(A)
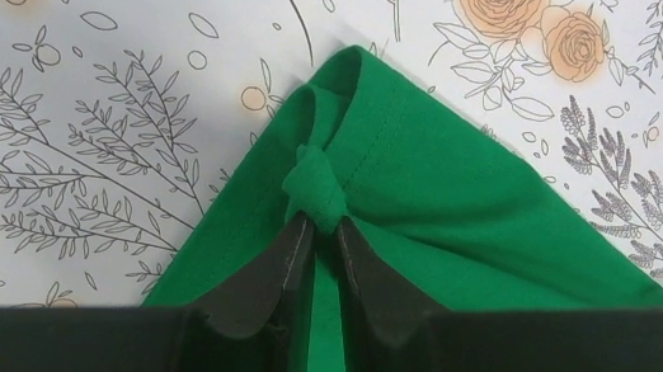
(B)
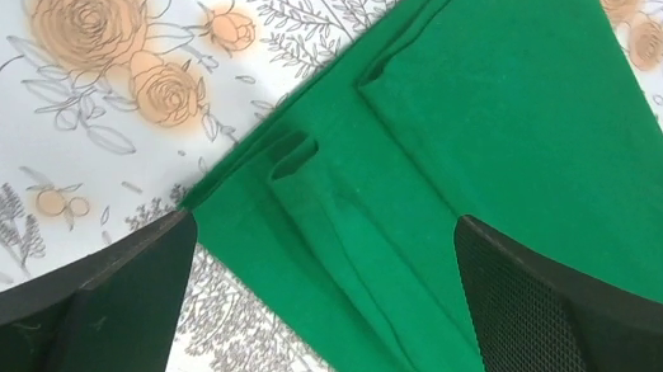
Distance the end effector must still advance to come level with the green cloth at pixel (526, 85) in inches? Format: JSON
{"estimate_in": 4.6}
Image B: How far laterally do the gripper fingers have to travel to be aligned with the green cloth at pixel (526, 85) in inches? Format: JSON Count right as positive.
{"right_in": 4.2}
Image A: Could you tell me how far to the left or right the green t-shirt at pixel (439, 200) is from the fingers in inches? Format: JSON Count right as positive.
{"right_in": 1.7}
